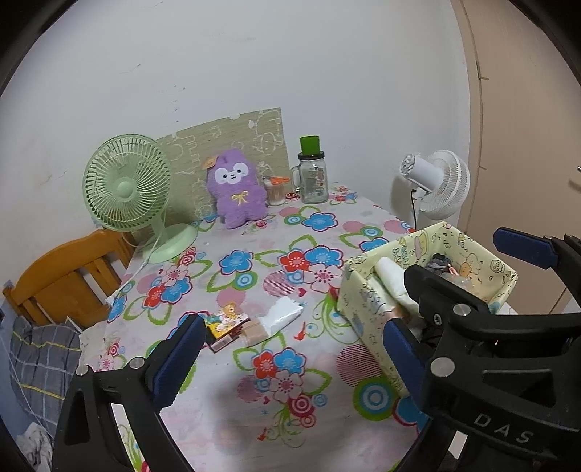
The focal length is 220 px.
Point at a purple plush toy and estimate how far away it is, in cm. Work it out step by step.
Location: (238, 189)
Edge pixels: (213, 197), (258, 179)
Apparent span = sqrt((258 - 213)^2 + (197 - 179)^2) = 48 px
Actual span ≈ 12.9 cm
Depth = focal length * actual span / apparent span = 220 * 12.9 / 48 = 59.1 cm
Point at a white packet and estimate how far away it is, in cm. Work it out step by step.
Location: (281, 316)
Edge pixels: (245, 339), (297, 302)
Apparent span = sqrt((297 - 245)^2 + (339 - 302)^2) = 64 px
Actual span ≈ 8.9 cm
Depth = focal length * actual span / apparent span = 220 * 8.9 / 64 = 30.6 cm
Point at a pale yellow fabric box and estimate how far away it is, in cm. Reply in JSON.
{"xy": [363, 290], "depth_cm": 21.9}
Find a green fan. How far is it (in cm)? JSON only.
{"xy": [125, 189], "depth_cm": 33.9}
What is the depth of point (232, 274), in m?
0.42
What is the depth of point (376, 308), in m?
0.20
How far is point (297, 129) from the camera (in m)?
0.63
